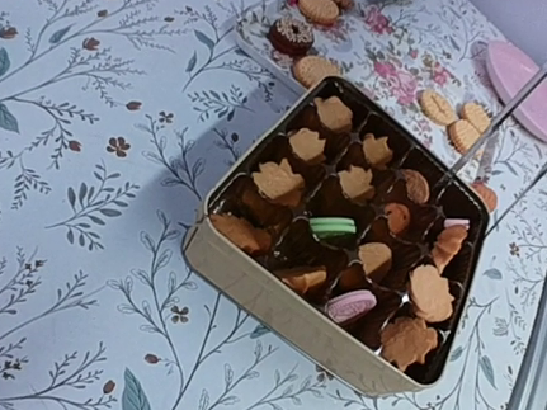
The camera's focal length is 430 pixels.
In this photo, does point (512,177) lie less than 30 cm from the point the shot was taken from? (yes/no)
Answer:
no
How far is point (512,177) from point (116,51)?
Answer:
45.4 cm
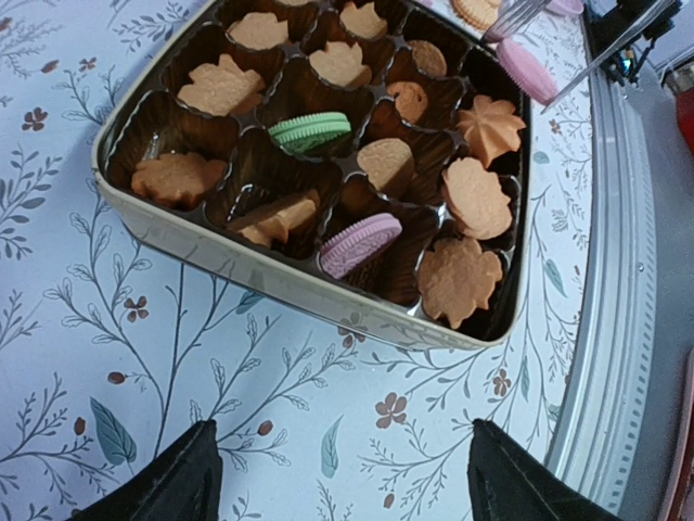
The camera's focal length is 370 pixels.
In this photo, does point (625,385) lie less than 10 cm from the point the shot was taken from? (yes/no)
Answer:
no
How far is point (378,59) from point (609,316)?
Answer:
27.4 cm
